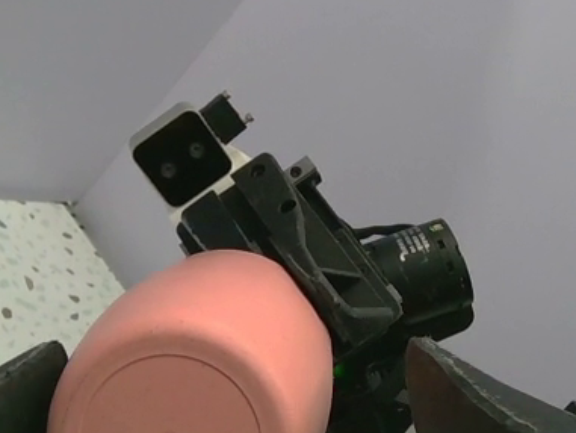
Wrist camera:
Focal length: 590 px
### Who is nearer to the camera, the spot at pixel 313,330 or the spot at pixel 487,171?
spot at pixel 313,330

### Who is nearer to the camera, the spot at pixel 85,283 or the spot at pixel 259,249?
spot at pixel 259,249

### Who is nearer to the camera, the spot at pixel 245,353 or the spot at pixel 546,250?
spot at pixel 245,353

